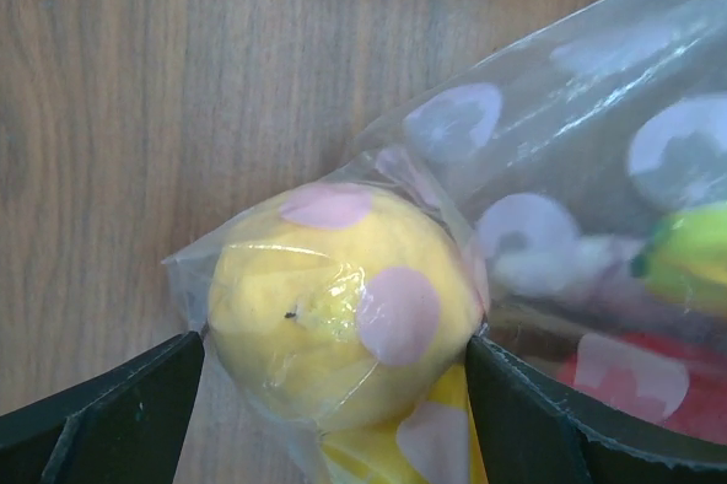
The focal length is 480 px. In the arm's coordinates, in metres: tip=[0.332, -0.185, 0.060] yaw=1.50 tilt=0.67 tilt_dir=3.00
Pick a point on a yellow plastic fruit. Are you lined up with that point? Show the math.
Yellow plastic fruit: at (345, 304)
Spot straight below the gripper: (331, 347)
Error right in the picture ≈ 0.003 m
Error up in the picture ≈ 0.019 m
Picture right, in the arm's axes = (cos(yaw), sin(yaw)) = (cos(1.50), sin(1.50)) = (0.071, 0.997)
Picture up, in the arm's axes = (-sin(yaw), cos(yaw)) = (-0.997, 0.071)
Move = error right × picture right + error up × picture up = 0.003 × (0.071, 0.997) + 0.019 × (-0.997, 0.071) = (-0.019, 0.004) m
New position = tip + move = (0.332, -0.185) + (-0.019, 0.004) = (0.313, -0.181) m
Distance to move = √((-0.019)² + 0.004²) = 0.019 m
Lined up (within 0.02 m)? 0.019 < 0.02, so yes
